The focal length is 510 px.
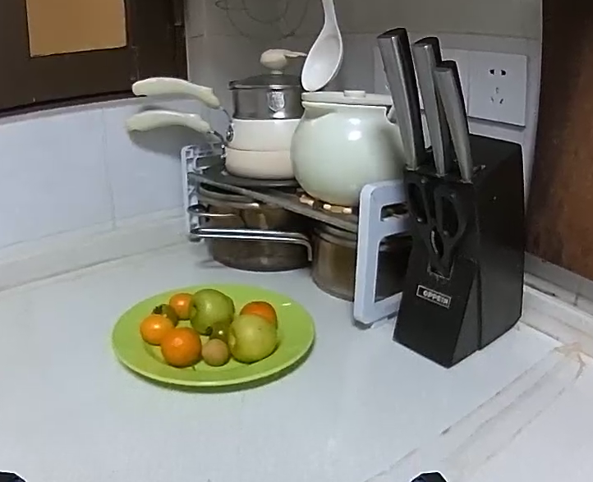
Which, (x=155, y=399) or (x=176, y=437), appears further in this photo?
(x=155, y=399)

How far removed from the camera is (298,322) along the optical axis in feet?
1.86

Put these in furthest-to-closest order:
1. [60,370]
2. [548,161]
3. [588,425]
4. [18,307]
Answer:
[18,307] > [548,161] > [60,370] > [588,425]

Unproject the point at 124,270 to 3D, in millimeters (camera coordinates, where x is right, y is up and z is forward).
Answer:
(-260, -41, 739)

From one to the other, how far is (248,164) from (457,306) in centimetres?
36.2

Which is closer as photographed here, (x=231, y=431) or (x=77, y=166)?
(x=231, y=431)

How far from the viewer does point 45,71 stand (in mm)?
715

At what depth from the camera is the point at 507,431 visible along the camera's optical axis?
41.5 cm

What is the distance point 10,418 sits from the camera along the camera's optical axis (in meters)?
0.40

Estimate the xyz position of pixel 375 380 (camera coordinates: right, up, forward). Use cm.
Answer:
(8.2, -13.7, 49.0)

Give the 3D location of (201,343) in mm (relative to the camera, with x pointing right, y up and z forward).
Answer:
(-103, -111, 536)

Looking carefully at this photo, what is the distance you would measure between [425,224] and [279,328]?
20.0cm

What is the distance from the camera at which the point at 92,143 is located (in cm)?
73.5

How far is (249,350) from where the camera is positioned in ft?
1.59

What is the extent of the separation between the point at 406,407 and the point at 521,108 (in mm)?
393

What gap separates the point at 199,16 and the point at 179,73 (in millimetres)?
115

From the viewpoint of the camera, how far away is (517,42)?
0.56 m

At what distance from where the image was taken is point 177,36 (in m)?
0.85

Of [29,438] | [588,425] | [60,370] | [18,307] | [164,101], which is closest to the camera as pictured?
[29,438]

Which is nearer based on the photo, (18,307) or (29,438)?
(29,438)

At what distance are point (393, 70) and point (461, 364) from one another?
310 millimetres

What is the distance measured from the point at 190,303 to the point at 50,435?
0.22 meters

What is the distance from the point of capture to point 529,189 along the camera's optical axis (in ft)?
1.89
